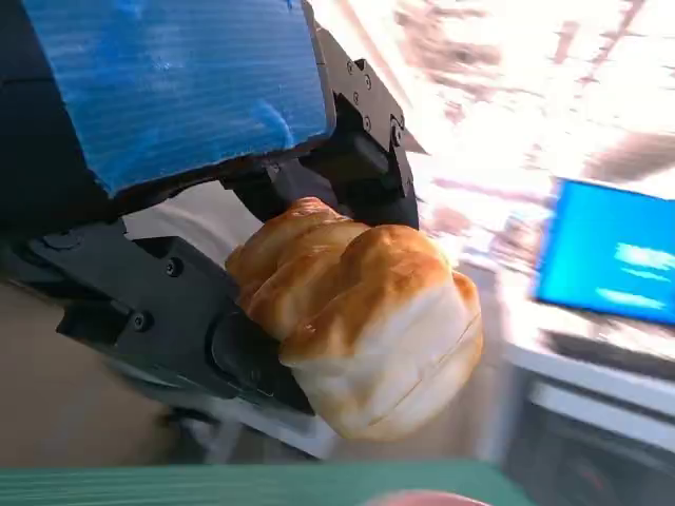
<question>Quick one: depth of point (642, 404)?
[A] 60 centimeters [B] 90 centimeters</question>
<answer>[B]</answer>
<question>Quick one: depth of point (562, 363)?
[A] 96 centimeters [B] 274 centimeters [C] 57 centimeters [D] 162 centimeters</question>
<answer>[A]</answer>
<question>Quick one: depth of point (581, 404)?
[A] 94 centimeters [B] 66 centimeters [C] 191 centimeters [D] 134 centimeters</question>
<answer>[A]</answer>
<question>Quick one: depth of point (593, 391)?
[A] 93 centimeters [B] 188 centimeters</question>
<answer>[A]</answer>
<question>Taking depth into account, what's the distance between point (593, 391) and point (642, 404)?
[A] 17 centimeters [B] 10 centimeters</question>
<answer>[B]</answer>
